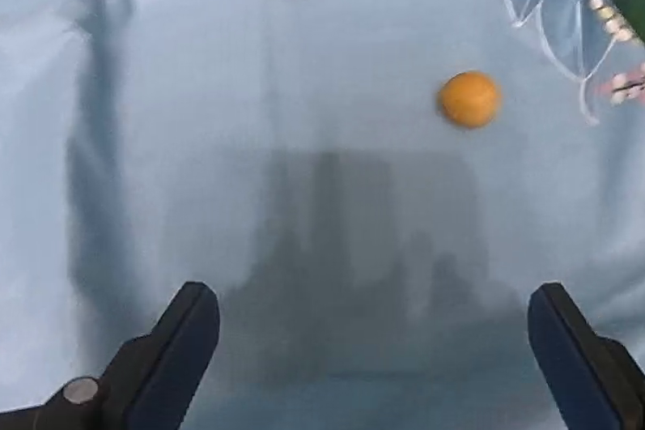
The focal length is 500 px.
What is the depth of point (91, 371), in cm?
12.7
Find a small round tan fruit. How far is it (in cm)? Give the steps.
Location: (469, 97)
Endpoints: (450, 120), (491, 78)
Apparent size = √((491 − 450)² + (120 − 78)²) = 59 px
Physical size ≈ 2.7 cm
Depth = focal length × physical size / apparent size = 500 × 2.7 / 59 = 22.9 cm
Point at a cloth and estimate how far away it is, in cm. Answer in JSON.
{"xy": [61, 104], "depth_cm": 17.7}
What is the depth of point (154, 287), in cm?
17.1
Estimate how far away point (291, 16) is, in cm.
25.7
